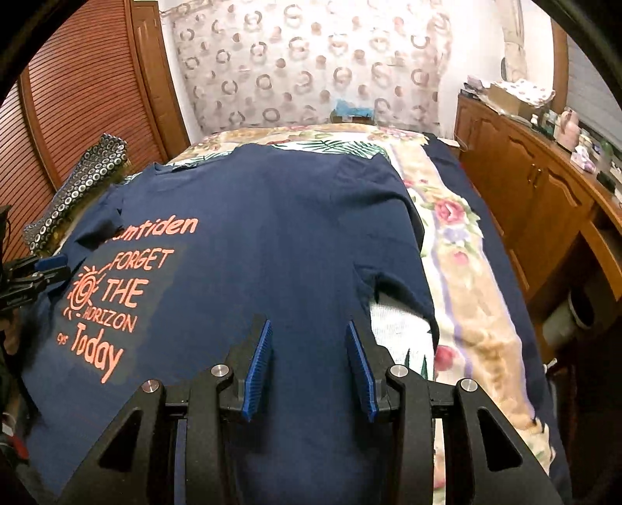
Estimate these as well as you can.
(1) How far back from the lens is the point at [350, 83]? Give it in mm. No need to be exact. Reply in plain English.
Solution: About 1446 millimetres.
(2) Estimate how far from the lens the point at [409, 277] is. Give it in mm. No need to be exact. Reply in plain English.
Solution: Roughly 163 millimetres.
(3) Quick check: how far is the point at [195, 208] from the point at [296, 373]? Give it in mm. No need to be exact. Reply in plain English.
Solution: Looks like 219 millimetres.
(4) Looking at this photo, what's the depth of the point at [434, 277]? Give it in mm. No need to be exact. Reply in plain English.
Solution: It's roughly 468 millimetres from the lens.
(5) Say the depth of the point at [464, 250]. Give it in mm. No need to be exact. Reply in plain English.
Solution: Roughly 513 millimetres.
